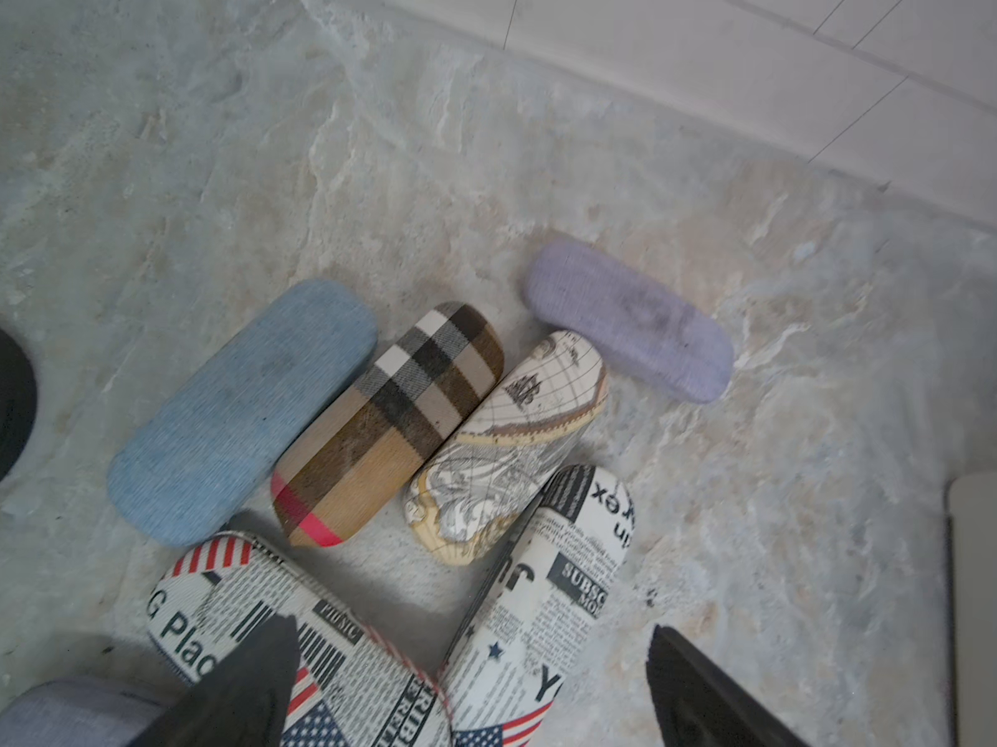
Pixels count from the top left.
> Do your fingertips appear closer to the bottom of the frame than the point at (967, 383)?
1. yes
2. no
1.
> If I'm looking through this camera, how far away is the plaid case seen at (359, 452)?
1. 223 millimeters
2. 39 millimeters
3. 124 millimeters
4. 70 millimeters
1.
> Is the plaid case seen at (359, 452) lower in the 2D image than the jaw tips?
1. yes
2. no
2.
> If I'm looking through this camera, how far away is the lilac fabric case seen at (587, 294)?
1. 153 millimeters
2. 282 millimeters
2.
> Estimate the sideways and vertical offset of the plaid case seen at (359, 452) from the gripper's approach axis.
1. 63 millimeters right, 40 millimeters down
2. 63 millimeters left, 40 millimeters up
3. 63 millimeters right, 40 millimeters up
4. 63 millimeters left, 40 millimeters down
4.
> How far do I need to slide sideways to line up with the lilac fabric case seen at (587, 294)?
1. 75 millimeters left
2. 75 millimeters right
2.
